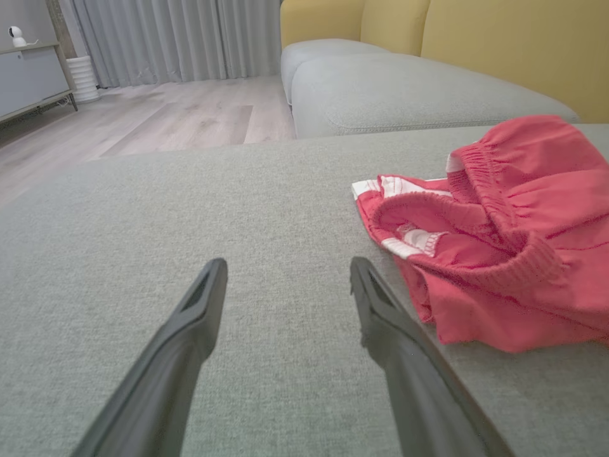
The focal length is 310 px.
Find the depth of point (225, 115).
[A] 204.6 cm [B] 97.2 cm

A

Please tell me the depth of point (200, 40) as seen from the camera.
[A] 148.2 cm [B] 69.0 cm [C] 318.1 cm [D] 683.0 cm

C

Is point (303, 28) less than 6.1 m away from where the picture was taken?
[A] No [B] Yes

B

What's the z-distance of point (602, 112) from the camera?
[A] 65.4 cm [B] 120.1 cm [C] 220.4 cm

A

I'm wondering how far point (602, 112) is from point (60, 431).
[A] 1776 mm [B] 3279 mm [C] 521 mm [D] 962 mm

D

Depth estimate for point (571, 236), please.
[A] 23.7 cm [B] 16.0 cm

B

